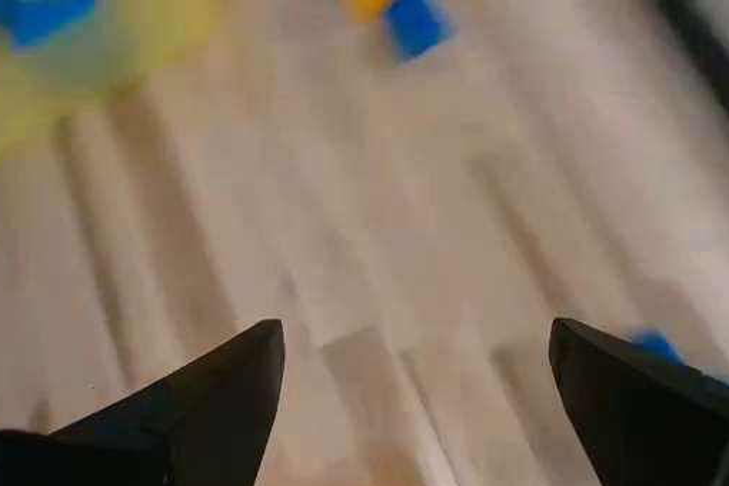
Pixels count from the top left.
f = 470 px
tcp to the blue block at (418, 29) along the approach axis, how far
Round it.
I'd say 23 cm.

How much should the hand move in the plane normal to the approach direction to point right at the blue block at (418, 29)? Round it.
The gripper should go 1 cm to the right and 9 cm up.

